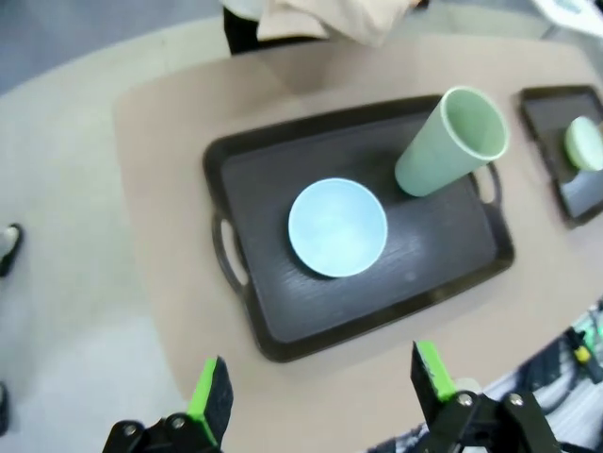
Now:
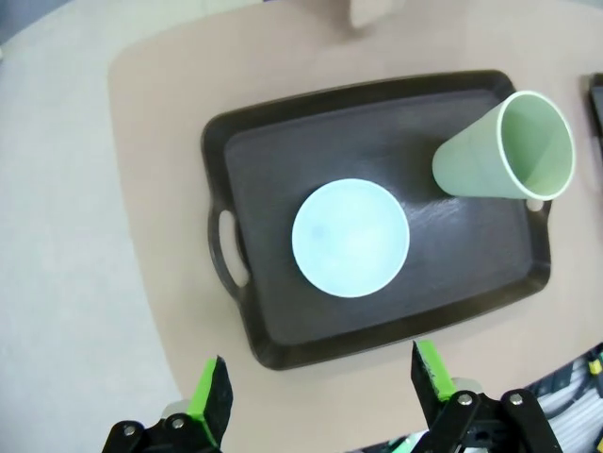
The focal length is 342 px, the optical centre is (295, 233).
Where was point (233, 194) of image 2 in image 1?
[230, 206]
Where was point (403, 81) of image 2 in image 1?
[362, 108]
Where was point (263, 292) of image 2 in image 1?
[263, 290]
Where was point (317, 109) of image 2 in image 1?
[295, 134]
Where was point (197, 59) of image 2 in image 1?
[194, 98]
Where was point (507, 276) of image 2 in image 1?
[476, 262]
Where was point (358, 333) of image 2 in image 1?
[353, 322]
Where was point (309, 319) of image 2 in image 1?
[307, 313]
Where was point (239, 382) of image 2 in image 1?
[247, 383]
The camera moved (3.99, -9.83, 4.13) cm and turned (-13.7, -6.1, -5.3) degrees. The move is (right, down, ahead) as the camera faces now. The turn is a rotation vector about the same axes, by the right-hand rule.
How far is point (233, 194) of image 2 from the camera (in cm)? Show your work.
In image 1: (230, 206)
Lens distortion: small
With the camera's turn undone = (230, 206) rotated by (13.7, 6.1, 5.3) degrees = (272, 117)
Shift in y = 117 − 194 = -77 px
Pixels from centre = 117 − 233 = -116 px
Depth = (focal length × move down − pixels from centre × move ahead) / shift = (342 × (-9.83) − (-116) × 4.13) / (-77) = (-3361.86 − (-479.08)) / (-77) = -2882.78 / (-77) = 37.4 cm
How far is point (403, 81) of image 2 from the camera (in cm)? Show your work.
In image 1: (362, 108)
Lens distortion: too large to triangulate
Estimated depth ≈ 36.5 cm
